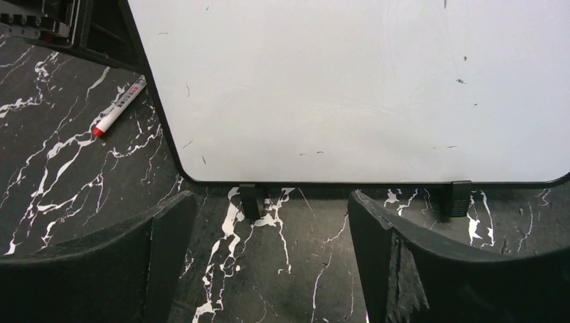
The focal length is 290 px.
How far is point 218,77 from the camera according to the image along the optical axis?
196 millimetres

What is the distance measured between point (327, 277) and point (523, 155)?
0.539ft

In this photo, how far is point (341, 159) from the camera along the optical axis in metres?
0.219

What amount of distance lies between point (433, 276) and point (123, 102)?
1.129ft

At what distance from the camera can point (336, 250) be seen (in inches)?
9.30

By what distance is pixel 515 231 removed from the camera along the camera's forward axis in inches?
8.84

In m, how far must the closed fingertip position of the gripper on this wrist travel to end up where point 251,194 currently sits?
0.083

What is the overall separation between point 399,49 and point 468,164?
99 millimetres

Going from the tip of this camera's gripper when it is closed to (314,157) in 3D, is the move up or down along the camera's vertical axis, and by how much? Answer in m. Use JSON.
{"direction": "up", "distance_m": 0.023}

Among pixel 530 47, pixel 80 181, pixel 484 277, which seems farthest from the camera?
pixel 80 181

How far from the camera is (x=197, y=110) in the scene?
8.31 inches

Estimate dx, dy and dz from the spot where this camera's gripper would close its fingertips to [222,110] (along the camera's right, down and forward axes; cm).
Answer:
(-3.7, -5.6, 5.9)

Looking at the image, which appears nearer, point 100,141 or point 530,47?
point 530,47

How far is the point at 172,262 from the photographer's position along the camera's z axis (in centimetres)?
11.7

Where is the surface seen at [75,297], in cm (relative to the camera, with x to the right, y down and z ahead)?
(-4.6, 2.9, 6.4)

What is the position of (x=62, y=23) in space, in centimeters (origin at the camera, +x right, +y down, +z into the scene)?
(-16.4, -10.3, 21.1)

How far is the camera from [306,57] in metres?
0.182

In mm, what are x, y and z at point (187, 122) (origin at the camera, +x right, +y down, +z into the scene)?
(-73, -32, 217)

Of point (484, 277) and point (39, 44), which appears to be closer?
point (484, 277)

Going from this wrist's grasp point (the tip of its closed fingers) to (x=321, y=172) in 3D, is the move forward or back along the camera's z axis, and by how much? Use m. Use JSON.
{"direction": "forward", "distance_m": 0.078}

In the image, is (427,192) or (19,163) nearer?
(427,192)

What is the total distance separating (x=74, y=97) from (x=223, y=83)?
0.250 metres

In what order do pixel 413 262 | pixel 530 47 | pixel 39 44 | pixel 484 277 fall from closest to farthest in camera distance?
pixel 484 277
pixel 413 262
pixel 530 47
pixel 39 44

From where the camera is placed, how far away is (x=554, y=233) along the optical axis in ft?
0.724

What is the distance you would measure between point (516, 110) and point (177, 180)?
27.3 centimetres

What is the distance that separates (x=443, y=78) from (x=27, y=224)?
381 millimetres

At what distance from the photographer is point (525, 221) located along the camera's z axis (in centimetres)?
22.6
